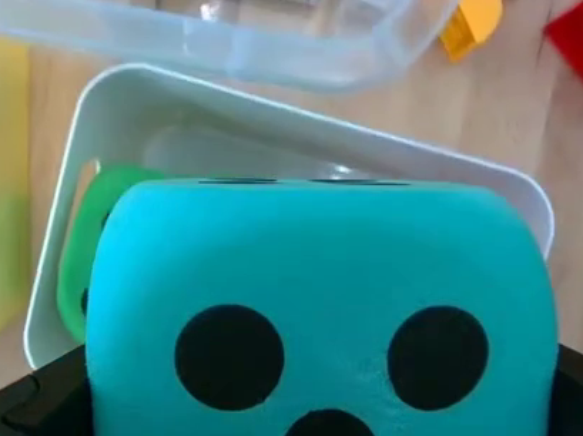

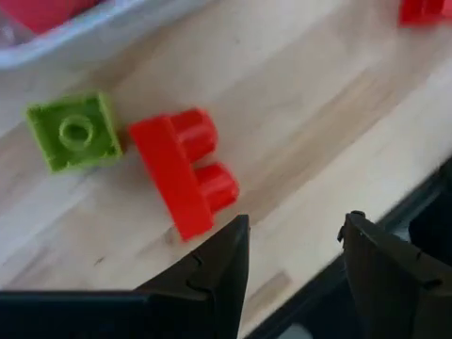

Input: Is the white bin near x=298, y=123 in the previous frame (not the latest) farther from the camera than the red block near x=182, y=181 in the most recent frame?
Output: yes
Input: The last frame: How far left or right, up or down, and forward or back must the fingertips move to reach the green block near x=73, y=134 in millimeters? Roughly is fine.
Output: 100 mm left / 24 mm up / 41 mm forward
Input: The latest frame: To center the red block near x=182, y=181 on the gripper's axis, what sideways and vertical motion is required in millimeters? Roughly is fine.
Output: 51 mm left / 1 mm up
